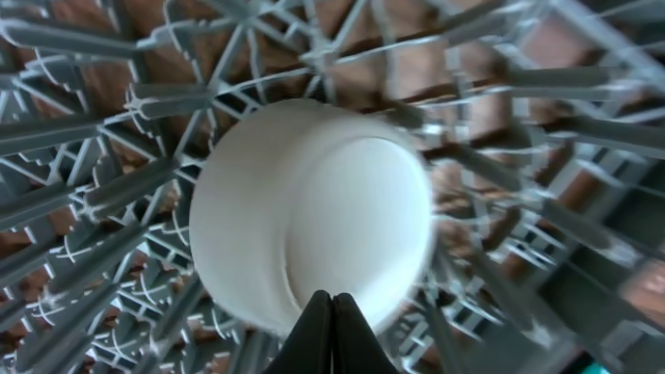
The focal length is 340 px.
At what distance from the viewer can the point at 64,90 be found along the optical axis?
207 millimetres

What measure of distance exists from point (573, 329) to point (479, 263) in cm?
6.4

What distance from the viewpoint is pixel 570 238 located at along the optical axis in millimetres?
235

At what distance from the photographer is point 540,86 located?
18.6 cm

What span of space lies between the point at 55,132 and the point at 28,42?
0.056 m

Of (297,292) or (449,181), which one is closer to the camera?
(297,292)

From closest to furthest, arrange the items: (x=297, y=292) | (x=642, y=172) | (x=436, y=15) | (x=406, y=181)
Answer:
(x=297, y=292)
(x=406, y=181)
(x=436, y=15)
(x=642, y=172)

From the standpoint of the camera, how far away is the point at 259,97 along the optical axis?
20.7cm

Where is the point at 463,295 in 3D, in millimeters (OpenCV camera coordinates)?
(96, 79, 248)

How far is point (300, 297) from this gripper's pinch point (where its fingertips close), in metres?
0.046

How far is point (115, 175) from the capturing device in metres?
0.215

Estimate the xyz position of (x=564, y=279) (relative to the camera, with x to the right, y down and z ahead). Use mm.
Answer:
(159, 63, 230)

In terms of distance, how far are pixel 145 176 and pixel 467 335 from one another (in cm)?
25.1

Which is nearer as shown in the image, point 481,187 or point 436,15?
point 436,15

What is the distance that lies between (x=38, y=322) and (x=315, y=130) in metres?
0.271

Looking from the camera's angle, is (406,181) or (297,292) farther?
(406,181)

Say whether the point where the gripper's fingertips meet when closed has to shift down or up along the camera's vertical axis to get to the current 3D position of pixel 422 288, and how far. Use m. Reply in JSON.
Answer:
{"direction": "down", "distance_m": 0.040}

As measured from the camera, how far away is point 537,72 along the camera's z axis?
192mm

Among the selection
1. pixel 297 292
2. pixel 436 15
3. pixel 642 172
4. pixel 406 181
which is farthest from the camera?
pixel 642 172

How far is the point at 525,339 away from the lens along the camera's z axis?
0.747 ft

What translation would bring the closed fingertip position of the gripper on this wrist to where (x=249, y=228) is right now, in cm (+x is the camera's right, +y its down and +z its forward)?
(-3.3, -1.7, 4.3)

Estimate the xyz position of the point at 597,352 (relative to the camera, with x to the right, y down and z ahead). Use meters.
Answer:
(0.147, 0.092, 0.186)

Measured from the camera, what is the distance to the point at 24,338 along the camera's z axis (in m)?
0.246

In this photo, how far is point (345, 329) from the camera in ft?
0.229

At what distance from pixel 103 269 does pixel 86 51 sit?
116 millimetres

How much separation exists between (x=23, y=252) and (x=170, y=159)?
0.121m

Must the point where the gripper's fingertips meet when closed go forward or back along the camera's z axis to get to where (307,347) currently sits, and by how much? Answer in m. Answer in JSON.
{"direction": "back", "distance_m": 0.032}
